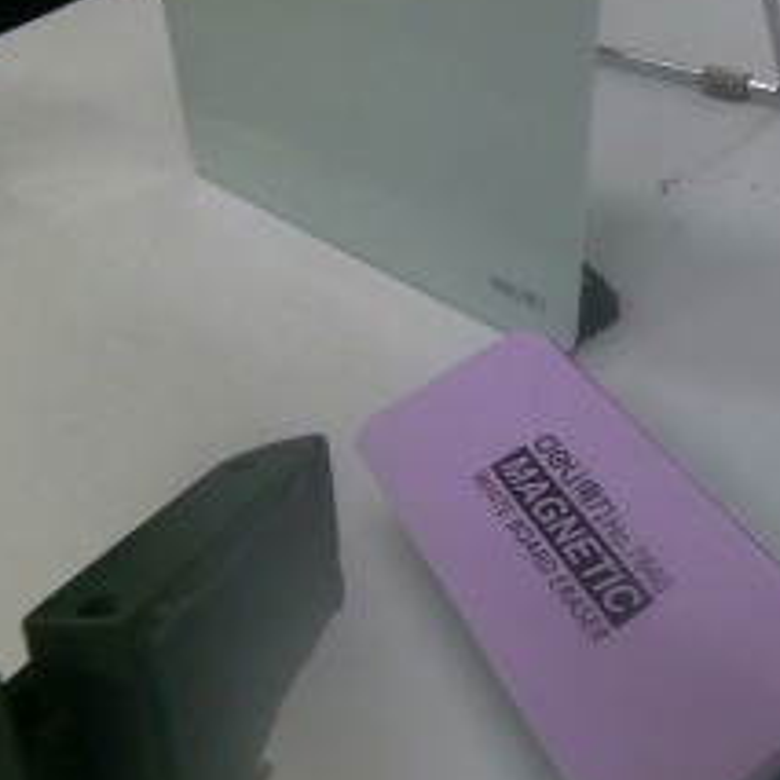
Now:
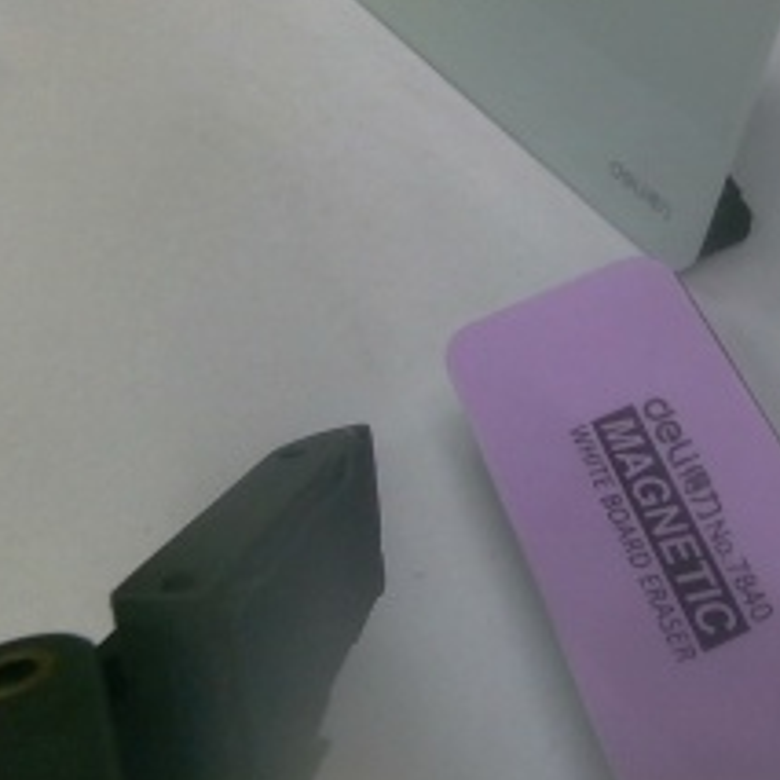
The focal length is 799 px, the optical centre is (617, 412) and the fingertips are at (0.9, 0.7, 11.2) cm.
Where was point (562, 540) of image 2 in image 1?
[475, 567]
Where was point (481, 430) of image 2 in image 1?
[393, 494]
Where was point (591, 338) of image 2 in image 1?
[482, 401]
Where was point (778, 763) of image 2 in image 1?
[697, 708]
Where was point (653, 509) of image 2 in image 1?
[553, 523]
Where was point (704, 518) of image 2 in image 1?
[600, 519]
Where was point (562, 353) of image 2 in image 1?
[458, 418]
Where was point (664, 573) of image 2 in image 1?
[570, 572]
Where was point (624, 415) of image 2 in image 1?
[518, 455]
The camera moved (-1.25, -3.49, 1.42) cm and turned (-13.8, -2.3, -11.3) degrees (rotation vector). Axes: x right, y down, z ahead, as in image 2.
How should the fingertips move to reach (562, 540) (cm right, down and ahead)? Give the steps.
Same point in image 1: (475, 567)
Lens distortion: small
Corrected for the turn = (475, 567) rotated by (13.8, 2.3, 11.3) degrees = (501, 346)
Shift in y = 346 − 540 = -194 px
Pixels from centre = 346 − 412 = -66 px
Depth = (focal length × move down − pixels from centre × move ahead) / shift = (799 × (-3.49) − (-66) × 1.42) / (-194) = (-2788.51 − (-93.72)) / (-194) = -2694.79 / (-194) = 13.9 cm
Right of the camera = (x − centre x) × depth / focal length = (562 − 617) × 13.9 / 799 = -1.0 cm
Down from the camera = (y − centre y) × depth / focal length = (540 − 412) × 13.9 / 799 = 2.2 cm
Offset = (right, down, depth) − fingertips = (-1.0, 2.2, 13.9) − (0.9, 0.7, 11.2) = (-1.9, 1.5, 2.7) cm
Is that point where the fingertips would close? no
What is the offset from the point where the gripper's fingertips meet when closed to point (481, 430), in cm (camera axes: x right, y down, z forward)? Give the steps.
Same point in image 1: (393, 494)
Lens distortion: small
Corrected for the turn = (393, 494) rotated by (13.8, 2.3, 11.3) degrees = (432, 259)
Shift in y = 259 − 430 = -171 px
Pixels from centre = 259 − 412 = -153 px
Depth = (focal length × move down − pixels from centre × move ahead) / shift = (799 × (-3.49) − (-153) × 1.42) / (-171) = (-2788.51 − (-217.26)) / (-171) = -2571.25 / (-171) = 15.0 cm
Right of the camera = (x − centre x) × depth / focal length = (481 − 617) × 15.0 / 799 = -2.6 cm
Down from the camera = (y − centre y) × depth / focal length = (430 − 412) × 15.0 / 799 = 0.3 cm
Offset = (right, down, depth) − fingertips = (-2.6, 0.3, 15.0) − (0.9, 0.7, 11.2) = (-3.5, -0.4, 3.8) cm
Is that point where the fingertips would close? no
